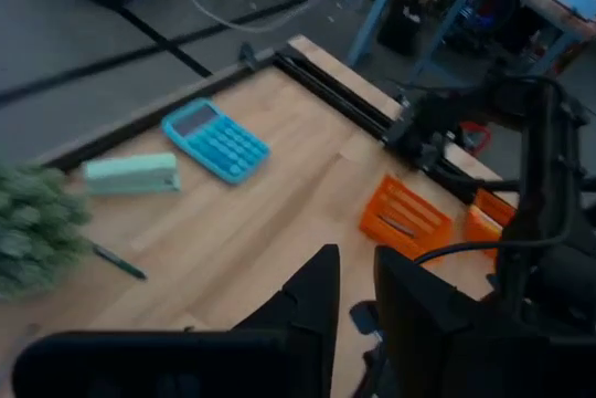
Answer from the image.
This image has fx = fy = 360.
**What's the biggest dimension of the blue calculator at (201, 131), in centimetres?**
Best guess, 16.5 cm.

